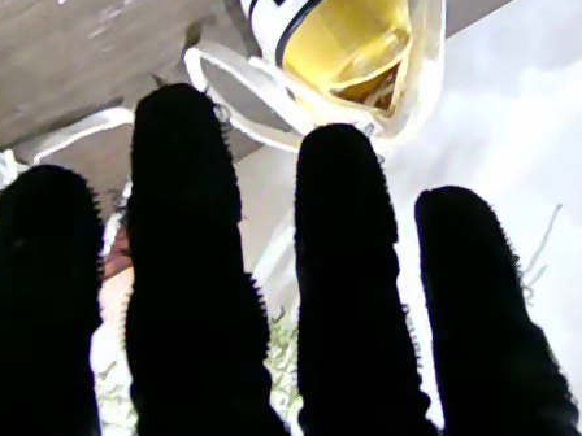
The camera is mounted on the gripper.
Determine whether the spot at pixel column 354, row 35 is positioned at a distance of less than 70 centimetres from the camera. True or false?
True
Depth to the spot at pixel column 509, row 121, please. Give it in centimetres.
It's about 63 centimetres away.
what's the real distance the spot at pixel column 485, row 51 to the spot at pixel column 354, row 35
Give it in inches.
Straight line: 16 inches.
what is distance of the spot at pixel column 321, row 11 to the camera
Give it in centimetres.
The depth is 26 centimetres.
